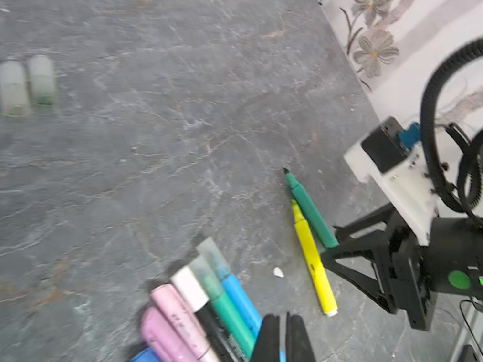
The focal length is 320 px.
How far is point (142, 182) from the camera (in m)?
0.28
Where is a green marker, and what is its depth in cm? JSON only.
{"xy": [298, 192], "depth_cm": 38.8}
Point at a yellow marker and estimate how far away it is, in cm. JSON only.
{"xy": [318, 272], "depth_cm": 35.0}
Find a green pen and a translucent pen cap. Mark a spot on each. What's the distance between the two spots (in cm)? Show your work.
Green pen: at (222, 303), depth: about 26.3 cm
Translucent pen cap: at (206, 248), depth: about 27.7 cm
Offset in the image plane: about 4.2 cm
Depth offset = 27.7 - 26.3 = 1.4 cm
Distance = sqrt(offset in the image plane^2 + depth offset^2) = sqrt(4.2^2 + 1.4^2) = 4.4 cm
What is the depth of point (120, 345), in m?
0.22
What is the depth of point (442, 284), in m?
0.26
